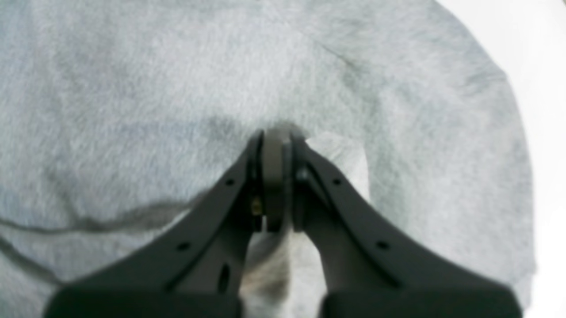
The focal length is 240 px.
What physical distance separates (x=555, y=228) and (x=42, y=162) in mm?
408

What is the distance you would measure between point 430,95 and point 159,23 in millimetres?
239

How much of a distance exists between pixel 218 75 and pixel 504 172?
0.809ft

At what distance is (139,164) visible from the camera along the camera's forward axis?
0.628ft

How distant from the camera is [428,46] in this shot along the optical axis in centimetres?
20.6

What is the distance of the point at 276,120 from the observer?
195 millimetres

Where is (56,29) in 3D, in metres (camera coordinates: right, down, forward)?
(-0.200, -0.114, 0.209)

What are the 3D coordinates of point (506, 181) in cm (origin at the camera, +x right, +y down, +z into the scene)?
(17.9, 1.8, 19.3)

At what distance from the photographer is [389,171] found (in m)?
0.192

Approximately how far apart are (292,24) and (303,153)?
0.161 metres

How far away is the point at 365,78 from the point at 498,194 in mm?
141

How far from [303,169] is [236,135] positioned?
113 millimetres

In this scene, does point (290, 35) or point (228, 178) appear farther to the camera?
point (290, 35)

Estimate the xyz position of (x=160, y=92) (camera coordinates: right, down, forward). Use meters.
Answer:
(-0.102, -0.056, 0.200)

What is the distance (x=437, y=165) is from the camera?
7.66 inches

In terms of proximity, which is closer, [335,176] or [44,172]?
[335,176]

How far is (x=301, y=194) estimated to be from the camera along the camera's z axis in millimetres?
96

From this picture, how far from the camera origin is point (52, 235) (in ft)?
0.602

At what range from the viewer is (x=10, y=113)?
194mm

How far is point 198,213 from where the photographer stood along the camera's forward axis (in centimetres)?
7.0

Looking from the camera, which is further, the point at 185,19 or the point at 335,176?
the point at 185,19
